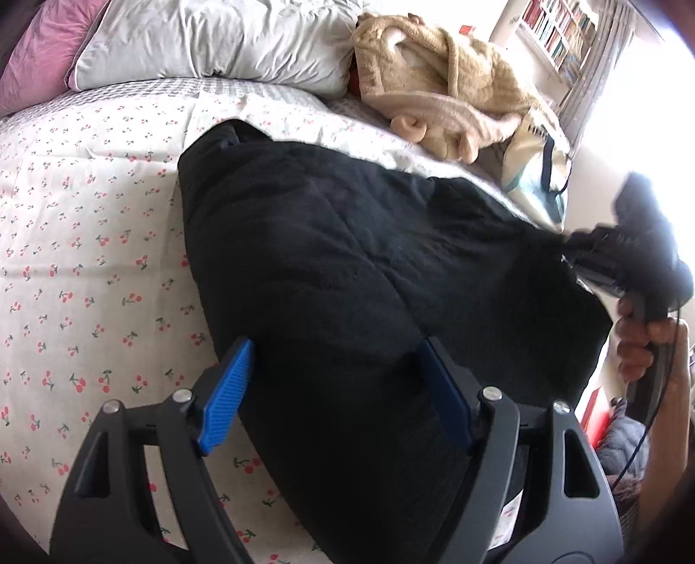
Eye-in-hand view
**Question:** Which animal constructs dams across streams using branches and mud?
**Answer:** The beaver

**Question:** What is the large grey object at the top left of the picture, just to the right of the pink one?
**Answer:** It is a grey pillow with a slightly shiny cover.

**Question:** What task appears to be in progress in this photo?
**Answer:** A piece of black fabric is apparently being handled or arranged on a bed using hand-held grippers.

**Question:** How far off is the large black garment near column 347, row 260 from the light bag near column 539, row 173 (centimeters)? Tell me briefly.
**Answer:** Best guess: 76.4 centimeters.

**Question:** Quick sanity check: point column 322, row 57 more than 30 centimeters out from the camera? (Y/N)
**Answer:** Y

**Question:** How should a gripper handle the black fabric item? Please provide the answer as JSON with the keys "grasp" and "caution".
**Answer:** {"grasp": "Pinch a fold or an edge of the fabric firmly between the jaws.", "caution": "Lift slowly and avoid catching the bedding underneath."}

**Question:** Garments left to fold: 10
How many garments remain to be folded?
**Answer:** 10 garments

